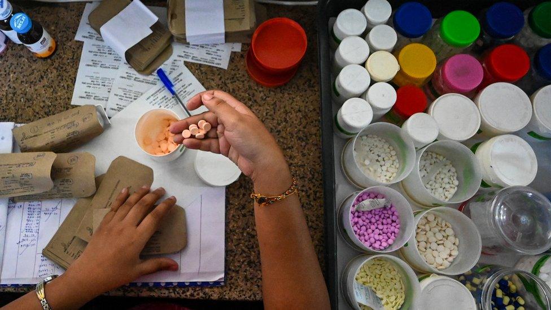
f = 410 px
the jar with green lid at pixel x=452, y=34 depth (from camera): 51.8 centimetres
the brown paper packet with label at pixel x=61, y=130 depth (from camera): 53.1 centimetres
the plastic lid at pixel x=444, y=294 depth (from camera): 47.4 centimetres
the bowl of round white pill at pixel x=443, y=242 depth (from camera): 51.2 centimetres
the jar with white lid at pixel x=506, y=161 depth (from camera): 51.1 centimetres
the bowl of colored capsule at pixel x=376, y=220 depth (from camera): 51.0 centimetres
